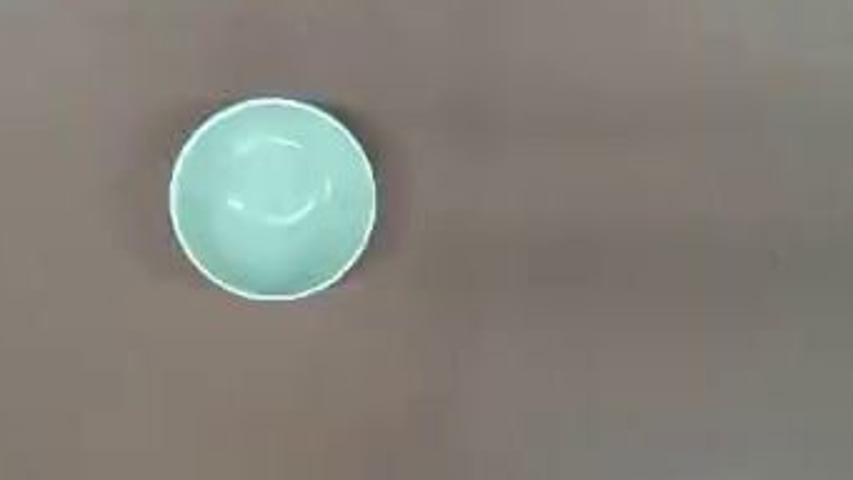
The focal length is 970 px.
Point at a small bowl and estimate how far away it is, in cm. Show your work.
Location: (276, 198)
Edges: (168, 200), (376, 200)
Apparent size = 376 − 168 = 208 px
Real size ≈ 12.3 cm
Depth = focal length × real size / apparent size = 970 × 12.3 / 208 = 57.4 cm
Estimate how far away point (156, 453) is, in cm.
65.4
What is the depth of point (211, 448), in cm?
65.4
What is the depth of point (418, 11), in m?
0.601
